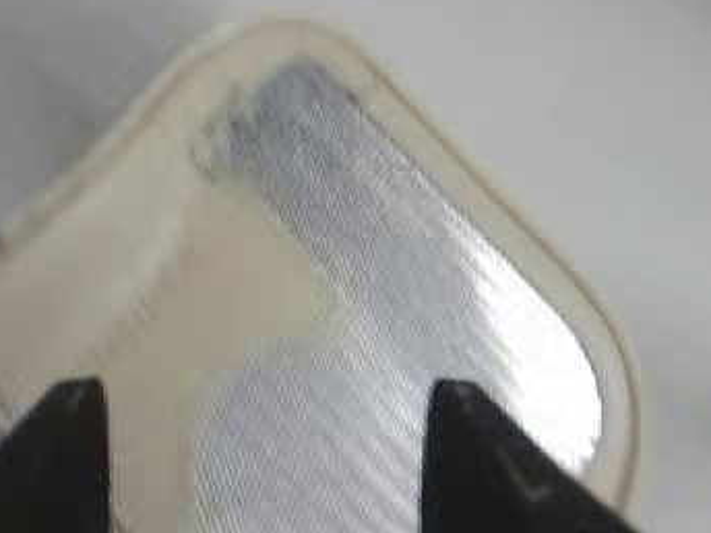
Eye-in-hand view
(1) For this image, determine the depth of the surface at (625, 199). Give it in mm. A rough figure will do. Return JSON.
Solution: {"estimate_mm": 485}
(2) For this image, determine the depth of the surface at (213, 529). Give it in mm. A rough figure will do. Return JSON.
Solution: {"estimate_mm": 230}
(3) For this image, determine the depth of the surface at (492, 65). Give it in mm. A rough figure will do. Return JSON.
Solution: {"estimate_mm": 491}
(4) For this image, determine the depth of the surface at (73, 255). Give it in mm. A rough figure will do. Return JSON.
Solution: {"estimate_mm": 238}
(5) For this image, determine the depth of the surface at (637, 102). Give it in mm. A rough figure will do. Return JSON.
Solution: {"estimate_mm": 518}
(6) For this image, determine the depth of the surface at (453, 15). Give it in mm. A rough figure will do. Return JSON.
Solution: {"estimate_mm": 496}
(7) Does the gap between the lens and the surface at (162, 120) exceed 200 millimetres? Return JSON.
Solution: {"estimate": true}
